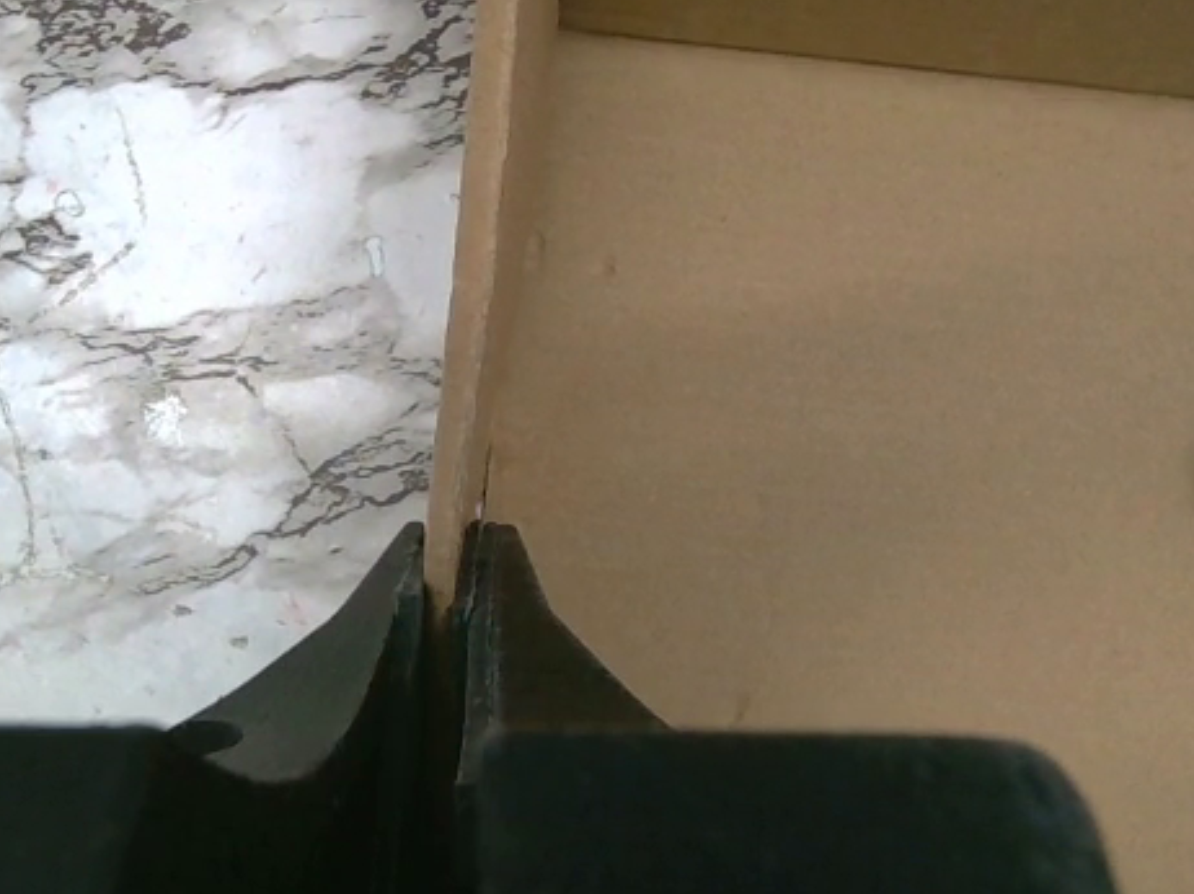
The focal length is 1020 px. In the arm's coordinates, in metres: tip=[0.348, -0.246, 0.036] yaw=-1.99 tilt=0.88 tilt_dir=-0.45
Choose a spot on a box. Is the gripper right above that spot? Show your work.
Box: pixel (890, 241)
Going straight down, the gripper lands at: (456, 531)
Gap right in the picture ≈ 0.075 m
Gap up in the picture ≈ 0.050 m
Picture right, in the arm's axes = (cos(yaw), sin(yaw)) = (cos(-1.99), sin(-1.99)) = (-0.407, -0.913)
Picture up, in the arm's axes = (-sin(yaw), cos(yaw)) = (0.913, -0.407)
Move = gap right × picture right + gap up × picture up = 0.075 × (-0.407, -0.913) + 0.050 × (0.913, -0.407) = (0.015, -0.089) m
New position = tip + move = (0.348, -0.246) + (0.015, -0.089) = (0.363, -0.335) m
Length of the move = √(0.015² + (-0.089)²) = 0.090 m
Lined up (within 0.02 m)? 0.090 ≥ 0.02, so no
